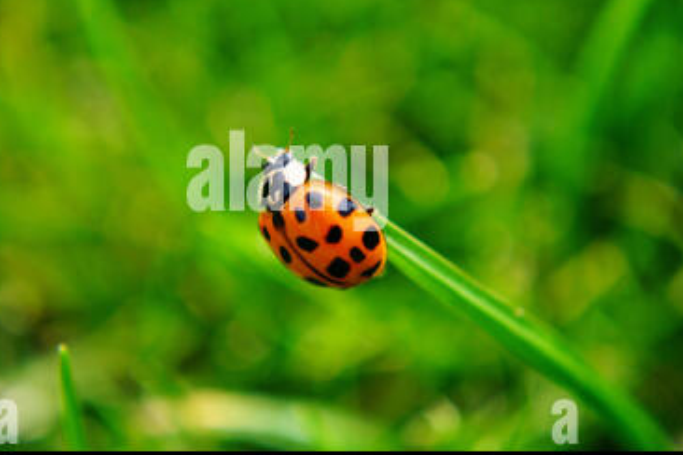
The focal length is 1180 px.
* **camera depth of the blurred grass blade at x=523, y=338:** 5.1 cm
